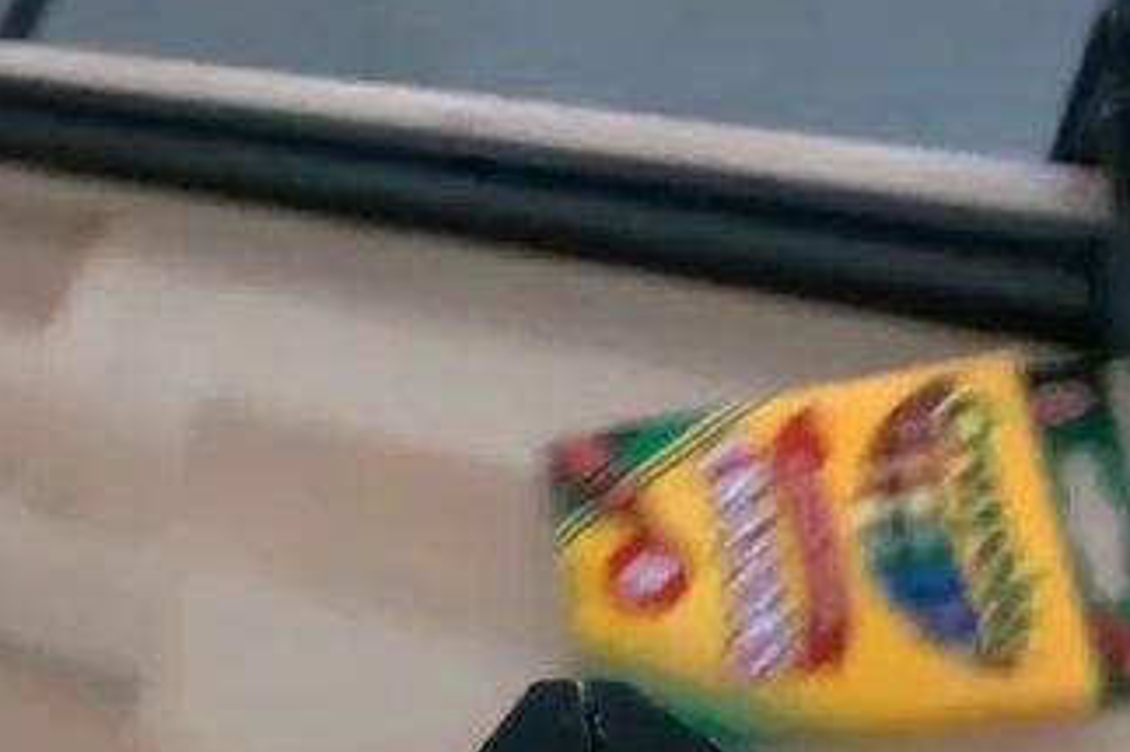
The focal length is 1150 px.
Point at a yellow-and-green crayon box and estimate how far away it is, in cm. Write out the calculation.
Pixel: (858, 550)
Opposite edges: (831, 386), (892, 727)
Size in the image = √((892 − 831)² + (727 − 386)²) = 346 px
Physical size ≈ 7.0 cm
Depth = focal length × physical size ÷ size in the image = 1150 × 7.0 ÷ 346 = 23.3 cm
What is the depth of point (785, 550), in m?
0.229
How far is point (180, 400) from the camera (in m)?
0.294
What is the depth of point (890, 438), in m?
0.230
